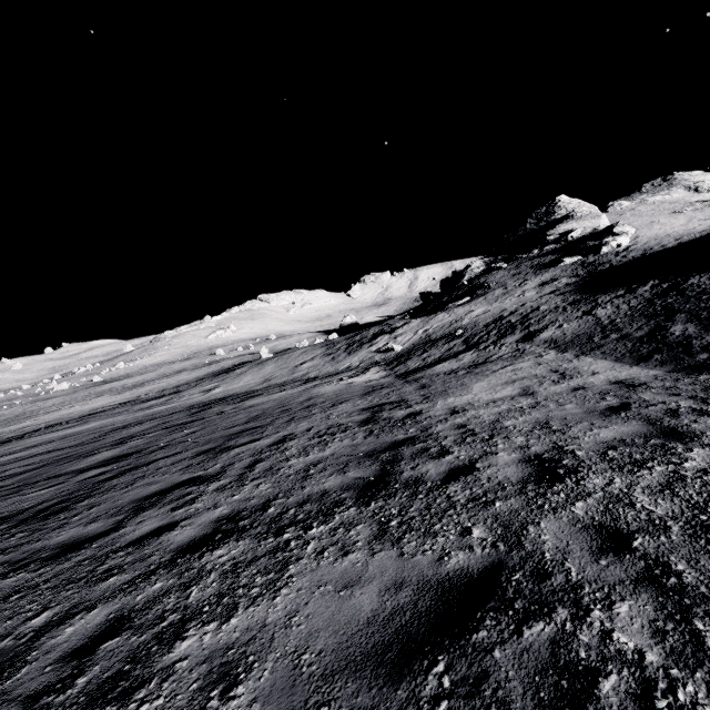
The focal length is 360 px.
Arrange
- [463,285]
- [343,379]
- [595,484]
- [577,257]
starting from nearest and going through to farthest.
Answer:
[595,484] < [343,379] < [577,257] < [463,285]

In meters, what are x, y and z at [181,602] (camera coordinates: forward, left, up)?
(3.08, 1.51, -2.15)

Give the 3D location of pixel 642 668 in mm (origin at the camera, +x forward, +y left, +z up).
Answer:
(1770, -1435, -1562)

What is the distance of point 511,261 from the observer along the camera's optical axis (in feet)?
170

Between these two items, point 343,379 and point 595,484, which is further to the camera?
point 343,379

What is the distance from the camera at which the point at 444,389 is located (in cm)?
1117

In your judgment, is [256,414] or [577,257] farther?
[577,257]

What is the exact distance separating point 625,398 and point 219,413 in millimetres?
14755

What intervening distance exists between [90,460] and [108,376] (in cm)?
8020

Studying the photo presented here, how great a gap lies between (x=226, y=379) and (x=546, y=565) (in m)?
34.2

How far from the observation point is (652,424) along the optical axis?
17.5 ft

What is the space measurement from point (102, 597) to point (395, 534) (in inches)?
114

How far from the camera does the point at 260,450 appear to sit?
25.8ft

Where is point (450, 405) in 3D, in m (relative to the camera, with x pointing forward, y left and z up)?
(9.13, -2.47, -1.30)

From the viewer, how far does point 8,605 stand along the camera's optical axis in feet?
12.0

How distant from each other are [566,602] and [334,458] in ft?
14.9

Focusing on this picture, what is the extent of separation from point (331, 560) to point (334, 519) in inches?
31.5

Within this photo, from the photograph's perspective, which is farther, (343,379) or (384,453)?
(343,379)

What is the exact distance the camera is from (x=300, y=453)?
7.17m

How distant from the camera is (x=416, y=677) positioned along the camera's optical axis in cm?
197

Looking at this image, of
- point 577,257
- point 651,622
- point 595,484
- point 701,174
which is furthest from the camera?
point 701,174

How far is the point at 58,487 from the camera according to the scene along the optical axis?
8625mm

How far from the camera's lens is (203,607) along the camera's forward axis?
2.96 m
